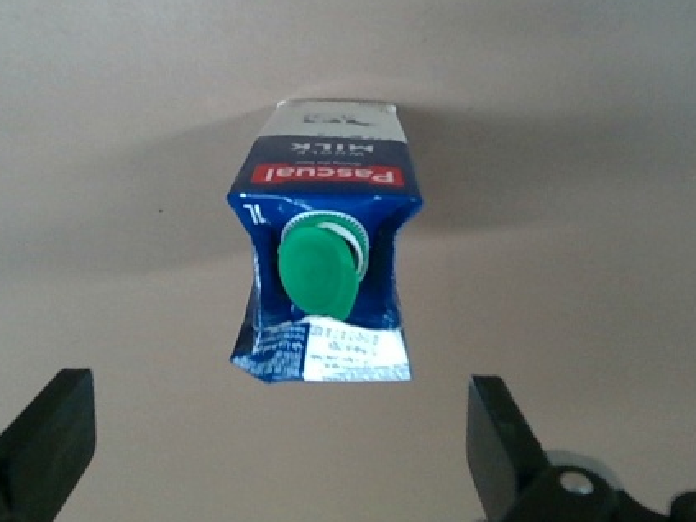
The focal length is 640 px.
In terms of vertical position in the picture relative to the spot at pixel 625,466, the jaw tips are further up.
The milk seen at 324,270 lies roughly 54 mm from the fingertips.
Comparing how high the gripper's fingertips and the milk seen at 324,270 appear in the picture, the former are lower.
